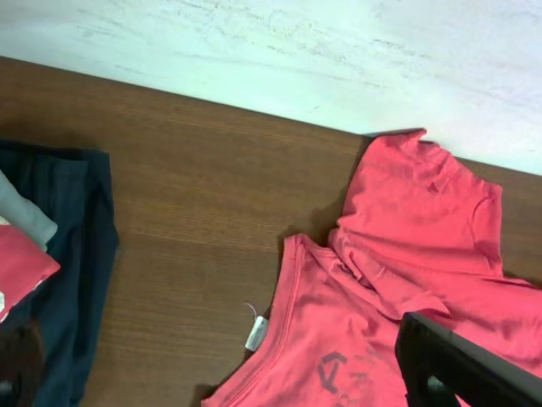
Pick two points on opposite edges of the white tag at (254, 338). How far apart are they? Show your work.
True size ≈ 3.0 cm
Opposite edges: (250, 349), (264, 319)
Size in the image = √((264 - 250)² + (349 - 319)²) = 33 px
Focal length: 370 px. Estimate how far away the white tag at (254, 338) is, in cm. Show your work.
Distance from the camera = focal length × true size / size in the image = 370 × 3.0 / 33 = 33.6 cm
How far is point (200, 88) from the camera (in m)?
0.359
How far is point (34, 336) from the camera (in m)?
0.092
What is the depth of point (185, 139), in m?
0.367
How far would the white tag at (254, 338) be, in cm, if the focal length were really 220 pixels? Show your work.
Distance from the camera = focal length × true size / size in the image = 220 × 3.0 / 33 = 20.0 cm
